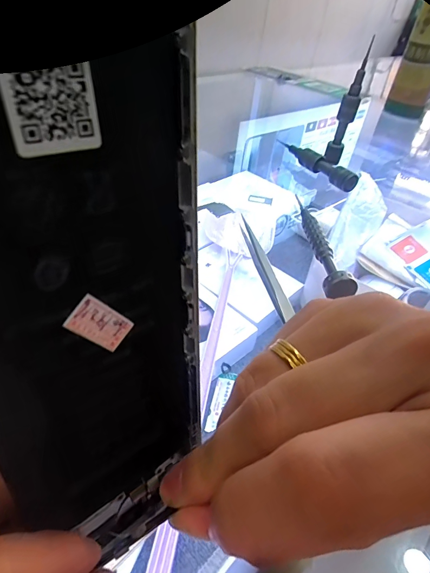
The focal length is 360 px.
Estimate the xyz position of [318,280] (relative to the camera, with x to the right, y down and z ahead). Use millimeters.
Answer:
(162, -10, 556)

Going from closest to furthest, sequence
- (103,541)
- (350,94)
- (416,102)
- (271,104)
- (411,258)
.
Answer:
(103,541), (350,94), (416,102), (411,258), (271,104)

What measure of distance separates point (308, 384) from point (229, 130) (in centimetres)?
174.8

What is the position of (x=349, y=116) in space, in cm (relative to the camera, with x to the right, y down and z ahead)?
(13.3, -16.8, 35.2)

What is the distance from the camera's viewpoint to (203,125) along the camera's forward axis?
1661 mm

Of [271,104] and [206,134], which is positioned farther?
[206,134]

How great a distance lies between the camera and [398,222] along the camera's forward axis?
670 mm

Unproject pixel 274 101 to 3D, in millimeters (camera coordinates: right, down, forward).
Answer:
(138, -431, 826)

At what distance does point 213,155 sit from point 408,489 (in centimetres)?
179.4

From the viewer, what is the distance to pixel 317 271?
0.553m

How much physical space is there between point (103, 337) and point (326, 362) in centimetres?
5.4

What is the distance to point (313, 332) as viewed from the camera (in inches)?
3.98

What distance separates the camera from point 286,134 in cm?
242.4

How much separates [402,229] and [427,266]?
0.483 ft

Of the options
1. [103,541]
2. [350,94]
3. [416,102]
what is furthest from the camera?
[416,102]

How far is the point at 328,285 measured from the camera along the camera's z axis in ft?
0.677

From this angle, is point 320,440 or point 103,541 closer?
point 320,440

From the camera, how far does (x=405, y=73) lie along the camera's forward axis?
52.4 cm

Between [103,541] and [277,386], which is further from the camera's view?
[103,541]

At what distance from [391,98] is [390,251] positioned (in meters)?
0.240

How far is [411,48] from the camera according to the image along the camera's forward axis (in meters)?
0.504

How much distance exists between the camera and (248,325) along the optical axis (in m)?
0.510

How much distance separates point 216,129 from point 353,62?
121.6cm
